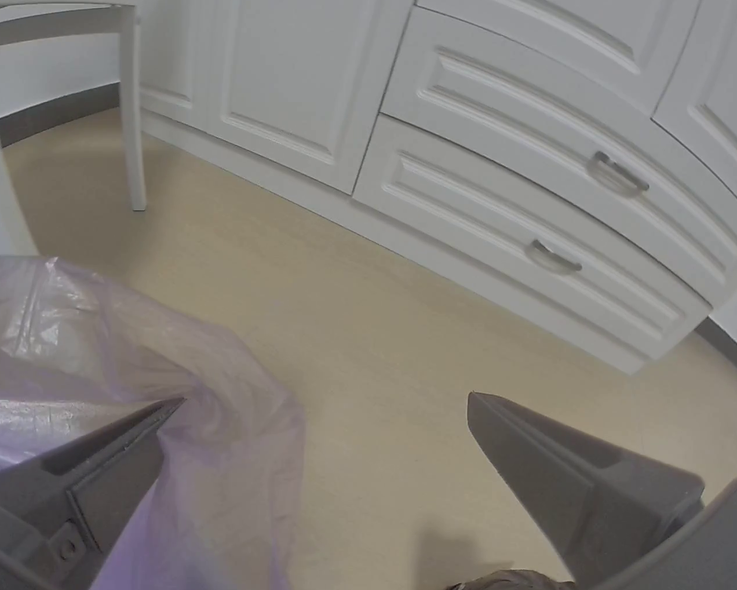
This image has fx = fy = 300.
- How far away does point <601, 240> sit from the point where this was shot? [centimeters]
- I'd say 46.0 cm.
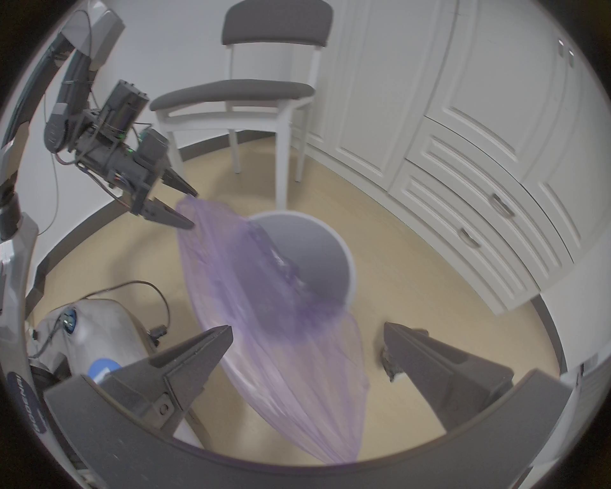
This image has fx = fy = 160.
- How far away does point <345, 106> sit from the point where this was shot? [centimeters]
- I'd say 61.8 cm.
